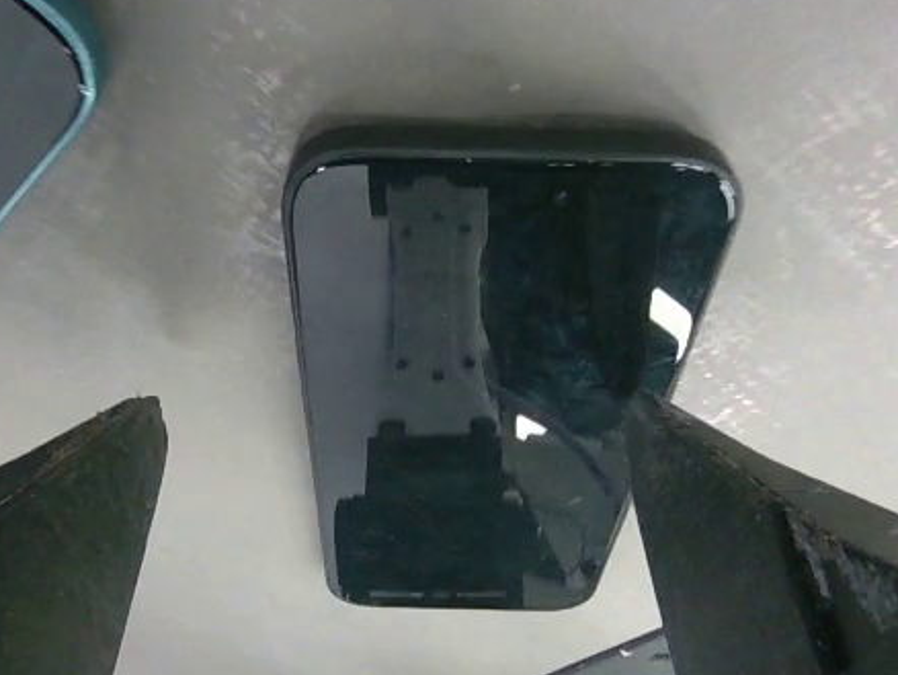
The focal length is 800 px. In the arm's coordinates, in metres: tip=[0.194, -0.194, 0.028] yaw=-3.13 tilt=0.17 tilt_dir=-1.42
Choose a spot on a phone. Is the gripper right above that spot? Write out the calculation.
Phone: pixel (501, 282)
Where the gripper would land: (392, 384)
Gap right in the image ≈ 0.019 m
Gap up in the image ≈ 0.026 m
Image right, in the arm's axes = (cos(yaw), sin(yaw)) = (cos(-3.13), sin(-3.13)) = (-1.000, -0.012)
Image up, in the arm's axes = (-sin(yaw), cos(yaw)) = (0.012, -1.000)
Move = gap right × image right + gap up × image up = 0.019 × (-1.000, -0.012) + 0.026 × (0.012, -1.000) = (-0.019, -0.026) m
Goal = tip + move = (0.194, -0.194) + (-0.019, -0.026) = (0.175, -0.220) m
Distance to move = √((-0.019)² + (-0.026)²) = 0.032 m
Lined up (within 0.02 m)? 0.032 ≥ 0.02, so no
